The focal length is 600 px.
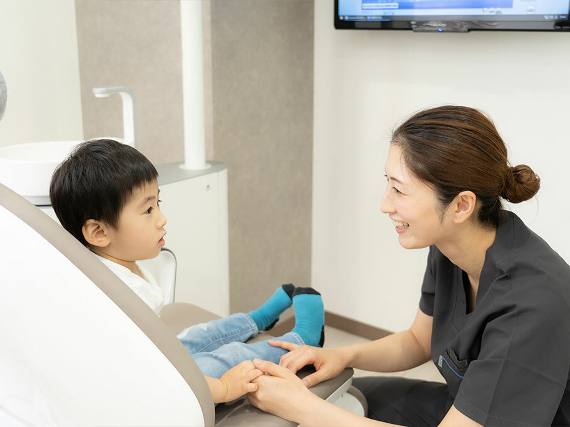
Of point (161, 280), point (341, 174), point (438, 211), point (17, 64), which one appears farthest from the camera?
point (341, 174)

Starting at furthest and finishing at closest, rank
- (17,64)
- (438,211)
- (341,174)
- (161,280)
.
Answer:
(341,174)
(17,64)
(161,280)
(438,211)

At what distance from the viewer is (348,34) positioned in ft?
7.92

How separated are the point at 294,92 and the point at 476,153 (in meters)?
1.44

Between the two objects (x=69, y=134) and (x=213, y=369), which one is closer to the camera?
(x=213, y=369)

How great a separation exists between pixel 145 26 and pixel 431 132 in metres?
1.47

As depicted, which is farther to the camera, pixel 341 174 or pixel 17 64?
pixel 341 174

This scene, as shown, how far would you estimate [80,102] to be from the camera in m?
2.43

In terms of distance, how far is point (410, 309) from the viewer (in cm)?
251

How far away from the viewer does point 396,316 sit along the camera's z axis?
8.43ft

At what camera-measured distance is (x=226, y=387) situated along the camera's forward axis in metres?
1.15

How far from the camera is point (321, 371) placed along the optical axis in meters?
1.27

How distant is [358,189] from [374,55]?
0.55 metres

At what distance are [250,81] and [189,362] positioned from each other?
1.58m

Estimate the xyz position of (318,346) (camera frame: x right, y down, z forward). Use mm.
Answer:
(80, 315, 1421)

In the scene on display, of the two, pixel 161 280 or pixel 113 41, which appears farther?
pixel 113 41

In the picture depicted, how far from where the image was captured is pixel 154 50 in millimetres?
2257

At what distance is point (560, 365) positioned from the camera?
1.05 m

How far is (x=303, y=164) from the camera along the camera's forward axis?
261 cm

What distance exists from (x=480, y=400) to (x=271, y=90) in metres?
1.59

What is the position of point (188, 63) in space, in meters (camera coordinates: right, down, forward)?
(-0.31, -0.48, 1.93)

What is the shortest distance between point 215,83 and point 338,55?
0.60 metres

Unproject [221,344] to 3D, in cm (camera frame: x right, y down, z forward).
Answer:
(-15, 30, 139)
